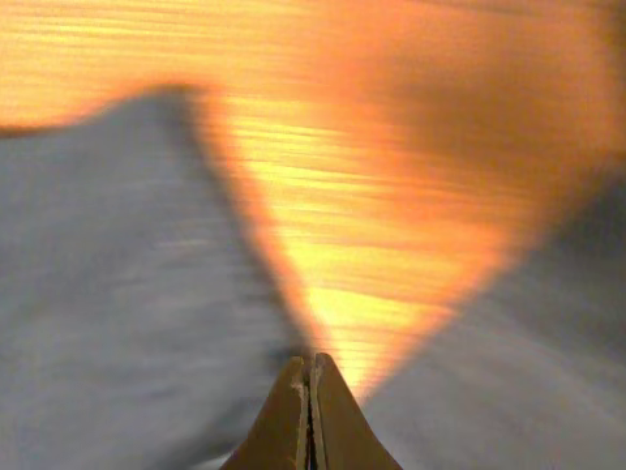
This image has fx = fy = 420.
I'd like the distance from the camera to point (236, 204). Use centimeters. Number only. 24.2
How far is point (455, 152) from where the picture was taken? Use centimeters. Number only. 23.8
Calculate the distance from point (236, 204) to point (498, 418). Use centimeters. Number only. 18.7
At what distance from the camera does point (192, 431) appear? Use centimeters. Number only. 24.0
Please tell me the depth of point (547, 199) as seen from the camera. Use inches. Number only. 9.2
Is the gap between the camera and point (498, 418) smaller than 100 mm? No
